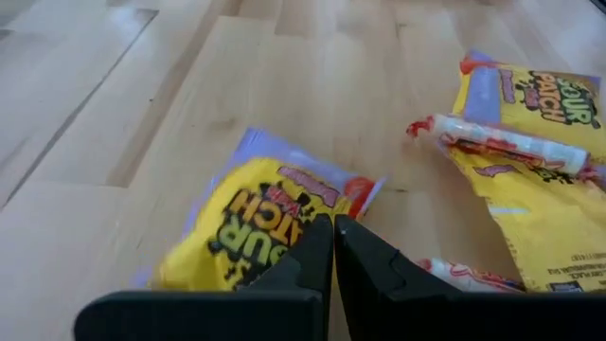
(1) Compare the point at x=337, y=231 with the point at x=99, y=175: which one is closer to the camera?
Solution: point at x=337, y=231
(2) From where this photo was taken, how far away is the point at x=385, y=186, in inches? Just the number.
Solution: 5.4
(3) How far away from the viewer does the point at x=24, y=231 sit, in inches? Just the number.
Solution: 4.6
